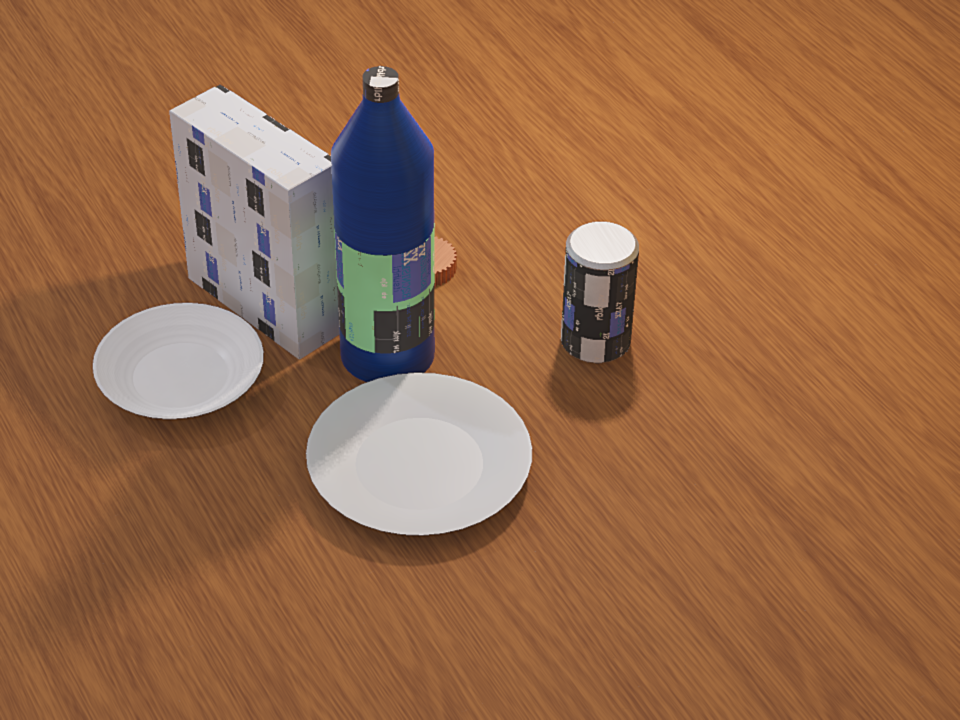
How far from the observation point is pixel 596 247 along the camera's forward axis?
5.775 feet

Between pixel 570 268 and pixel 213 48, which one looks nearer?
pixel 570 268

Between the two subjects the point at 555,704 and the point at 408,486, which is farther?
the point at 408,486

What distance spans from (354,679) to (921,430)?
572 mm

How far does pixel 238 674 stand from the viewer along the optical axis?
1559mm

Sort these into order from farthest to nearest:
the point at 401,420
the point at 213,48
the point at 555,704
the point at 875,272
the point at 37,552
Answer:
the point at 213,48 → the point at 875,272 → the point at 401,420 → the point at 37,552 → the point at 555,704

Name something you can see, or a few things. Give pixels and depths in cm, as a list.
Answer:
- box (257, 218): 175.2 cm
- bottle (384, 235): 168.2 cm

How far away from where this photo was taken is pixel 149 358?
181.9cm

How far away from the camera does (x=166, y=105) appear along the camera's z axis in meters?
2.116

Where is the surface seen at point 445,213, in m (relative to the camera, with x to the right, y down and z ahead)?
(-0.035, -0.148, 1.987)

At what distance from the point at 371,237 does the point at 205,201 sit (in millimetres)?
205

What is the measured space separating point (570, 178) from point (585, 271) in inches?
11.84

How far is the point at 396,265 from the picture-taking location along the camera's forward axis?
170.6 centimetres

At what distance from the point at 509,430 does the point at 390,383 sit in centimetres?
12.1

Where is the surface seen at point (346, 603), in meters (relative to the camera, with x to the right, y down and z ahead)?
(-0.110, 0.200, 1.613)

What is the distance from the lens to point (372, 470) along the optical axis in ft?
5.638

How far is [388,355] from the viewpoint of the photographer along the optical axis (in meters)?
1.777

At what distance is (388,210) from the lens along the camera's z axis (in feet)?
5.458
